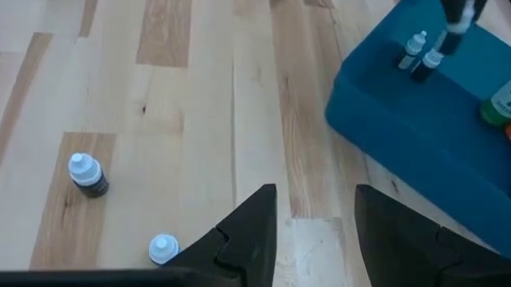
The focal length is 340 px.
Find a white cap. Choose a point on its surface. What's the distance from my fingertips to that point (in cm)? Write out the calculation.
Where the fingertips would meet: pixel (316, 197), depth ≈ 10.9 cm
White cap: pixel (84, 167), depth ≈ 21.4 cm
Forward = object depth - fingertip depth = 21.4 - 10.9 = 10.5 cm
Right of the fingertips ≈ -13.6 cm
Down from the fingertips ≈ -0.1 cm
Straight-line distance = √(forward² + right² + down²) = √(10.5² + (-13.6)² + (-0.1)²) = 17.2 cm
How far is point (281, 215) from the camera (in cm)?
27.2
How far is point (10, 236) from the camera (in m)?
0.220
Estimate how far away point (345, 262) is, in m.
0.266
